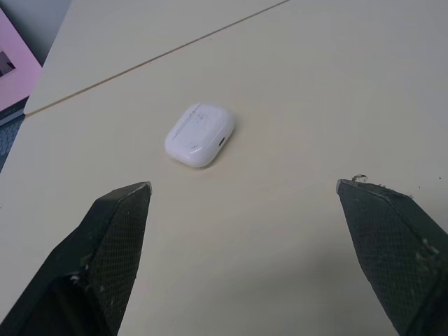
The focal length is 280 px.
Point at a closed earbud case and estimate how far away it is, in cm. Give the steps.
Location: (199, 135)
Edge pixels: (180, 161), (219, 106)
Span in pixels = sqrt((219 - 180)^2 + (161 - 106)^2) = 67 px
Actual span: about 4.8 cm
Depth = focal length * actual span / span in pixels = 280 * 4.8 / 67 = 20.1 cm
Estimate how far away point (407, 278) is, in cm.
6.4
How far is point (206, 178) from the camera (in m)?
0.18
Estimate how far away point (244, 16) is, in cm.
29.7
